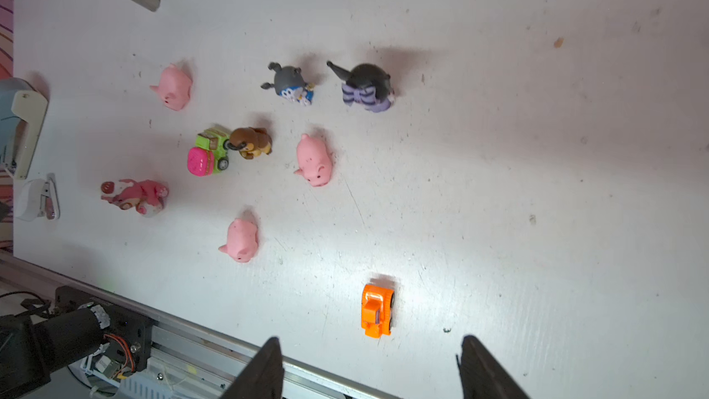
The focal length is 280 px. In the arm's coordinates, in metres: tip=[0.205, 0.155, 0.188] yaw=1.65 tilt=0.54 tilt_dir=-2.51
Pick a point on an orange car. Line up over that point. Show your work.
Orange car: at (378, 298)
Spot straight below the gripper: (427, 246)
Offset right in the picture ≈ -0.045 m
Offset up in the picture ≈ -0.047 m
Picture right, in the arm's axes = (cos(yaw), sin(yaw)) = (cos(1.65), sin(1.65)) = (-0.079, 0.997)
Picture up, in the arm's axes = (-sin(yaw), cos(yaw)) = (-0.997, -0.079)
Move = offset right × picture right + offset up × picture up = -0.045 × (-0.079, 0.997) + (-0.047) × (-0.997, -0.079) = (0.050, -0.041) m
Target = tip + move = (0.205, 0.155) + (0.050, -0.041) = (0.255, 0.114) m
Length of the move = √(0.050² + (-0.041)²) = 0.065 m
Already lined up (within 0.02 m)? 0.065 ≥ 0.02, so no
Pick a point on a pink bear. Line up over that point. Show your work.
Pink bear: at (128, 193)
Spot straight below the gripper: (427, 246)
Offset right in the picture ≈ -0.346 m
Offset up in the picture ≈ 0.043 m
Picture right, in the arm's axes = (cos(yaw), sin(yaw)) = (cos(1.65), sin(1.65)) = (-0.079, 0.997)
Picture up, in the arm's axes = (-sin(yaw), cos(yaw)) = (-0.997, -0.079)
Move = offset right × picture right + offset up × picture up = -0.346 × (-0.079, 0.997) + 0.043 × (-0.997, -0.079) = (-0.016, -0.348) m
Target = tip + move = (0.205, 0.155) + (-0.016, -0.348) = (0.189, -0.193) m
Length of the move = √((-0.016)² + (-0.348)²) = 0.348 m
Already lined up (within 0.02 m)? 0.348 ≥ 0.02, so no
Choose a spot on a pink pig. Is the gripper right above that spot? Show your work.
Pink pig: at (311, 149)
Spot straight below the gripper: (427, 246)
Offset right in the picture ≈ -0.112 m
Offset up in the picture ≈ 0.087 m
Picture right, in the arm's axes = (cos(yaw), sin(yaw)) = (cos(1.65), sin(1.65)) = (-0.079, 0.997)
Picture up, in the arm's axes = (-sin(yaw), cos(yaw)) = (-0.997, -0.079)
Move = offset right × picture right + offset up × picture up = -0.112 × (-0.079, 0.997) + 0.087 × (-0.997, -0.079) = (-0.078, -0.119) m
Target = tip + move = (0.205, 0.155) + (-0.078, -0.119) = (0.127, 0.036) m
Length of the move = √((-0.078)² + (-0.119)²) = 0.142 m
Lined up (within 0.02 m)? 0.142 ≥ 0.02, so no
